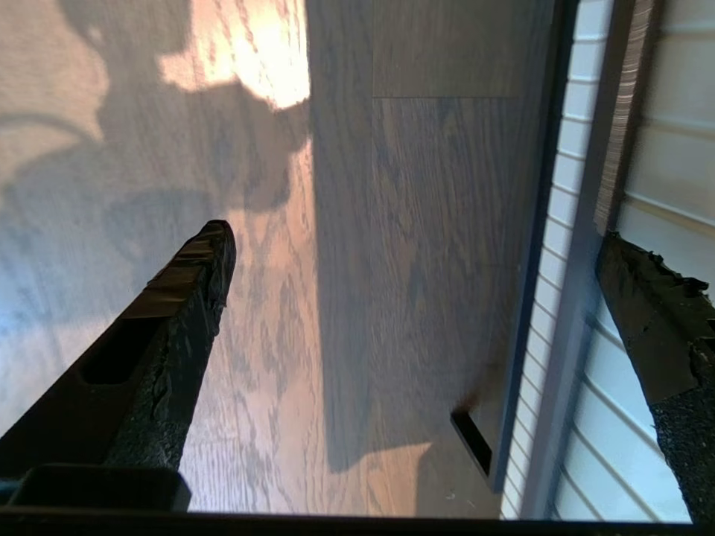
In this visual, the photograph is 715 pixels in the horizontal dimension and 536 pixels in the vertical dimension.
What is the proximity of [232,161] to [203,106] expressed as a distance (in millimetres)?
43

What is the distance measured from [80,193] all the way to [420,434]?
0.399m

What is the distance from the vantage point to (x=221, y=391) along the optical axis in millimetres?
442

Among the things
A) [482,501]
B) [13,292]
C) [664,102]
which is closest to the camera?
[664,102]

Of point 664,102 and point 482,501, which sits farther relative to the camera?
point 482,501

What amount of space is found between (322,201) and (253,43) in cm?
12.5

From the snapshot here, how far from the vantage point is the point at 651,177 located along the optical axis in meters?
0.222

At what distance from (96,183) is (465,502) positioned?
537 millimetres

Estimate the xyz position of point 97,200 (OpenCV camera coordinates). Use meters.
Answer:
(-0.189, -0.049, 0.352)

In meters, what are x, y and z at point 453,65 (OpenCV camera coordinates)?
(0.076, -0.159, 0.372)

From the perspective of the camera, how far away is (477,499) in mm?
590

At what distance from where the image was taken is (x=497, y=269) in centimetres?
46.3

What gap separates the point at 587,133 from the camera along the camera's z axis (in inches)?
10.40

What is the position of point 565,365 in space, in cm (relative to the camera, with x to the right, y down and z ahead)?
(13.3, 6.2, 30.1)

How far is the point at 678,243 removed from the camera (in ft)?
0.681

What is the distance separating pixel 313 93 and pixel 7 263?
257 mm

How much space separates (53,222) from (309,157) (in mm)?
192

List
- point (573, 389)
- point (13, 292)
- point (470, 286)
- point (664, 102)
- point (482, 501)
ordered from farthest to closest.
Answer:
point (482, 501) > point (470, 286) > point (13, 292) > point (573, 389) > point (664, 102)

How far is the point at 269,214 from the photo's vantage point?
0.387 metres

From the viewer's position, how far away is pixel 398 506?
564mm

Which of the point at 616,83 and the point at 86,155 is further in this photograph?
the point at 86,155

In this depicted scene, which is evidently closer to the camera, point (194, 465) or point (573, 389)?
point (573, 389)

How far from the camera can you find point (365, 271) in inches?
16.85
